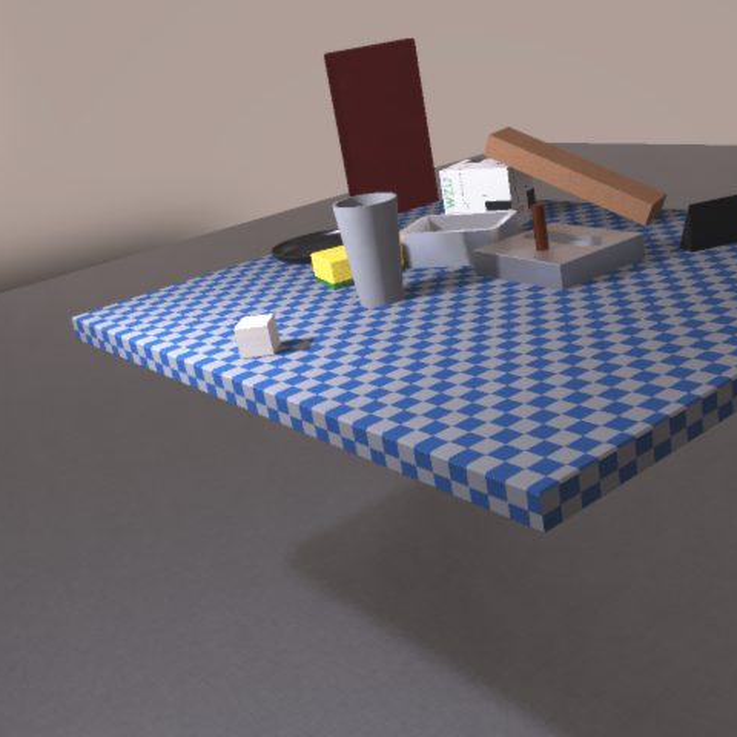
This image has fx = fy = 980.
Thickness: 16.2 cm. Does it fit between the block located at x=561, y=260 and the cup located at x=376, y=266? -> No
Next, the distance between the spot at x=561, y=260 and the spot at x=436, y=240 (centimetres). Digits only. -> 19.5
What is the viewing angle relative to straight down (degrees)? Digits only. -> 70
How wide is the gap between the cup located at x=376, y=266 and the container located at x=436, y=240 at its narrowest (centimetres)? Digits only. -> 9.0
